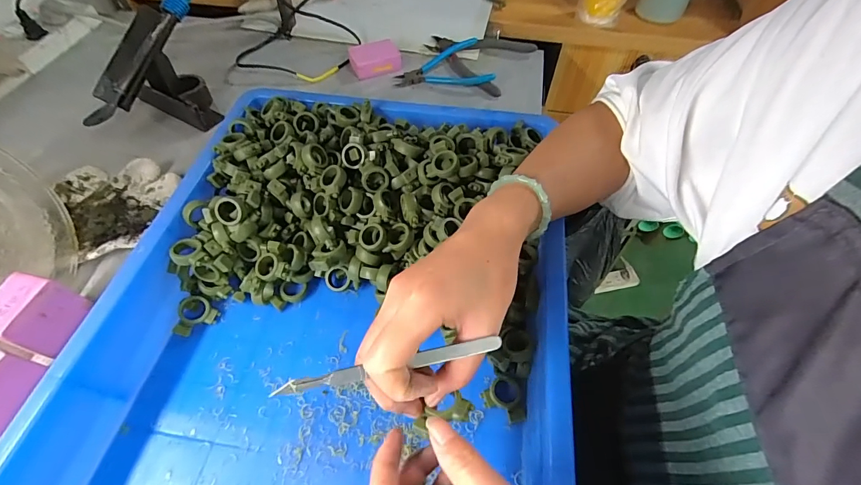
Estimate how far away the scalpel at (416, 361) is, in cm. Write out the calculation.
Opposite edges: (270, 394), (501, 342)
True size parallel to the image plane ≈ 14.3 cm
Apparent size = √((501 − 270)² + (394 − 342)²) = 237 px
Focal length ≈ 390 px
Distance from the camera = focal length × true size / apparent size = 390 × 14.3 / 237 = 23.5 cm
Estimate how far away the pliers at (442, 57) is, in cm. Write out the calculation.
Opposite edges: (396, 76), (495, 76)
True size parallel to the image plane ≈ 15.8 cm
Apparent size = 495 − 396 = 99 px
Distance from the camera = focal length × true size / apparent size = 390 × 15.8 / 99 = 62.2 cm
